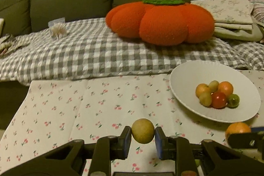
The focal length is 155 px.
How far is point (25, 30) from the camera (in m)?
0.743
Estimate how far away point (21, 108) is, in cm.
30.6
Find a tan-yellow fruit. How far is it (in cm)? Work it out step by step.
Pixel: (142, 131)
Edges: (143, 118), (143, 144)
Apparent size = 144 - 118 = 26 px
Physical size: about 2.6 cm
Distance from the camera = focal length * physical size / apparent size = 155 * 2.6 / 26 = 15.5 cm
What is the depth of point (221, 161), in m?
0.067
